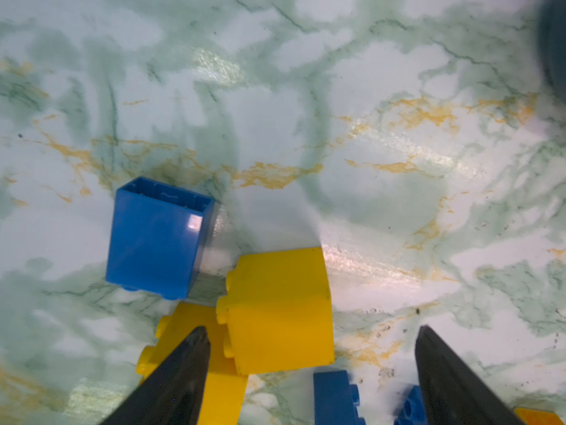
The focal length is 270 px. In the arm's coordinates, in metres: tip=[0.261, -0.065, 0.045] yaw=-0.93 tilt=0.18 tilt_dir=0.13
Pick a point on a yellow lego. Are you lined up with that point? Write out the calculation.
Yellow lego: at (278, 309)
Where the gripper would land: (305, 322)
Error right in the image ≈ -0.011 m
Error up in the image ≈ 0.006 m
Image right, in the arm's axes = (cos(yaw), sin(yaw)) = (cos(-0.93), sin(-0.93)) = (0.598, -0.802)
Image up, in the arm's axes = (-sin(yaw), cos(yaw)) = (0.802, 0.598)
Move = error right * image right + error up * image up = -0.011 * (0.598, -0.802) + 0.006 * (0.802, 0.598) = (-0.002, 0.012) m
Goal = tip + move = (0.261, -0.065) + (-0.002, 0.012) = (0.259, -0.053) m
Distance to move = sqrt((-0.002)^2 + 0.012^2) = 0.012 m
Lined up (within 0.02 m)? 0.012 < 0.02, so yes
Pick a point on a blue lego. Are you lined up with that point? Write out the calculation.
Blue lego: at (159, 237)
Where the gripper would land: (305, 322)
Error right in the image ≈ -0.055 m
Error up in the image ≈ 0.028 m
Image right, in the arm's axes = (cos(yaw), sin(yaw)) = (cos(-0.93), sin(-0.93)) = (0.598, -0.802)
Image up, in the arm's axes = (-sin(yaw), cos(yaw)) = (0.802, 0.598)
Move = error right * image right + error up * image up = -0.055 * (0.598, -0.802) + 0.028 * (0.802, 0.598) = (-0.010, 0.061) m
Goal = tip + move = (0.261, -0.065) + (-0.010, 0.061) = (0.251, -0.004) m
Distance to move = sqrt((-0.010)^2 + 0.061^2) = 0.062 m
Lined up (within 0.02 m)? 0.062 >= 0.02, so no
